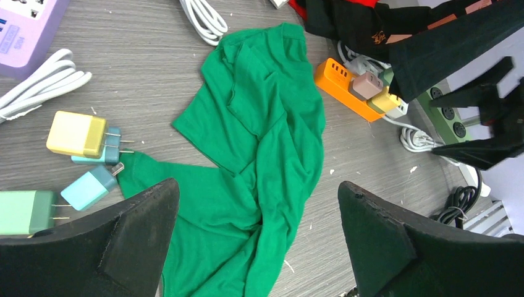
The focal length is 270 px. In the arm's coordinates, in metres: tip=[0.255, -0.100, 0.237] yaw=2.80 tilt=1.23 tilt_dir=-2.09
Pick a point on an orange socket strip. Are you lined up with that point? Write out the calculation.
Orange socket strip: pixel (333, 77)
Going straight down, the gripper lands at: (181, 213)
Gap right in the picture ≈ 0.240 m
Gap up in the picture ≈ 0.249 m
Picture right, in the arm's axes = (cos(yaw), sin(yaw)) = (cos(2.80), sin(2.80)) = (-0.942, 0.335)
Picture up, in the arm's axes = (-sin(yaw), cos(yaw)) = (-0.335, -0.942)
Move = gap right * picture right + gap up * picture up = 0.240 * (-0.942, 0.335) + 0.249 * (-0.335, -0.942) = (-0.309, -0.154) m
Target = tip + move = (0.255, -0.100) + (-0.309, -0.154) = (-0.054, -0.254) m
Distance to move = sqrt((-0.309)^2 + (-0.154)^2) = 0.345 m
Lined up (within 0.02 m)? 0.345 >= 0.02, so no
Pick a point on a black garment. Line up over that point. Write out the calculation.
Black garment: pixel (430, 55)
Going straight down, the gripper lands at: (181, 213)
Gap right in the picture ≈ 0.251 m
Gap up in the picture ≈ 0.189 m
Picture right, in the arm's axes = (cos(yaw), sin(yaw)) = (cos(2.80), sin(2.80)) = (-0.942, 0.335)
Picture up, in the arm's axes = (-sin(yaw), cos(yaw)) = (-0.335, -0.942)
Move = gap right * picture right + gap up * picture up = 0.251 * (-0.942, 0.335) + 0.189 * (-0.335, -0.942) = (-0.300, -0.094) m
Target = tip + move = (0.255, -0.100) + (-0.300, -0.094) = (-0.045, -0.194) m
Distance to move = sqrt((-0.300)^2 + (-0.094)^2) = 0.314 m
Lined up already (within 0.02 m)? 0.314 >= 0.02, so no
